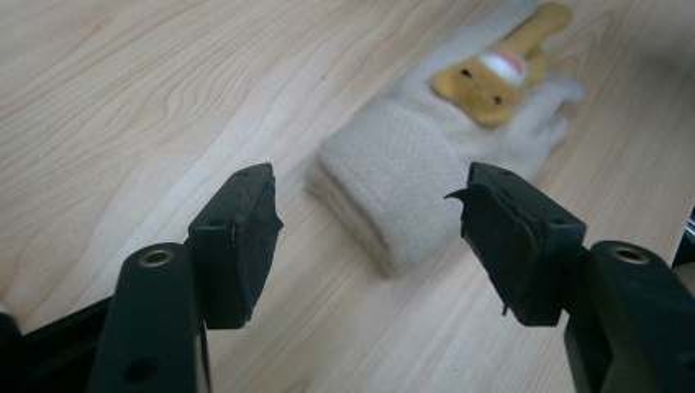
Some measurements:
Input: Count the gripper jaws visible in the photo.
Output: There are two gripper jaws.
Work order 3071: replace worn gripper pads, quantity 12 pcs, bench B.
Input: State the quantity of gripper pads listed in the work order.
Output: 12 pcs
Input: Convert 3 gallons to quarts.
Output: 12 quarts
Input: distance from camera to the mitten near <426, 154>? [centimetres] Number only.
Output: 16.2
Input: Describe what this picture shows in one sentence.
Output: A dark two-jawed gripper is positioned over a pale knitted glove with a tan bear decoration, lying on a light wood-grain surface.
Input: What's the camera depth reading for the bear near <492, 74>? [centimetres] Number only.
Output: 15.6
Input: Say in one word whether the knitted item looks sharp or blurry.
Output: Blurry
